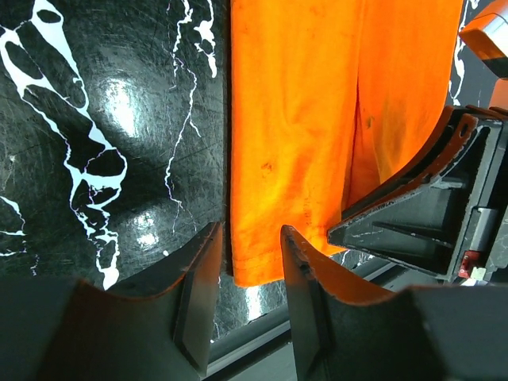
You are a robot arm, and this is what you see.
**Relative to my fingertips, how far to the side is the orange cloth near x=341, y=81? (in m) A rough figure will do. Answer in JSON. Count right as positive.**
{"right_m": 0.06}

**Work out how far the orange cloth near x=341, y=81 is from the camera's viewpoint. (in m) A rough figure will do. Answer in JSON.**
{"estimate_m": 0.21}

